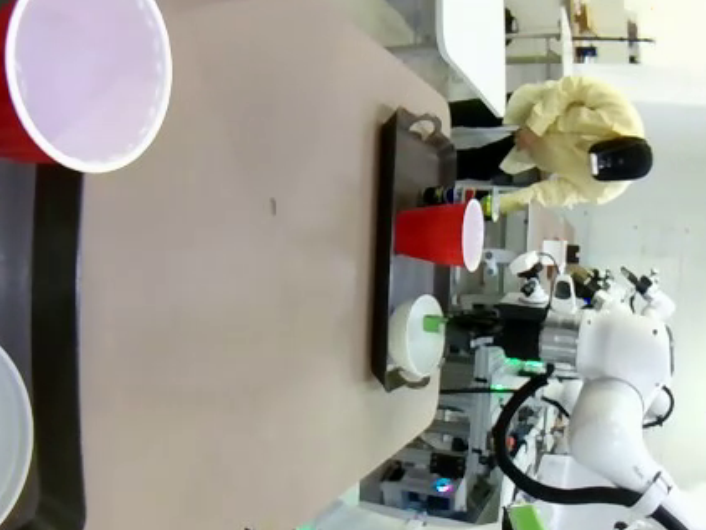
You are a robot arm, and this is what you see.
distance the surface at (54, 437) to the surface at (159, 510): 14.3 cm
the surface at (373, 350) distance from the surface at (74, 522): 52.6 cm
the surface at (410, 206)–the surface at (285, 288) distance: 34.8 cm
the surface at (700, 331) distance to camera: 403.8 cm
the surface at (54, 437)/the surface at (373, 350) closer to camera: The surface at (54, 437)
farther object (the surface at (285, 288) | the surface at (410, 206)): The surface at (410, 206)
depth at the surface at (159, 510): 43.9 cm
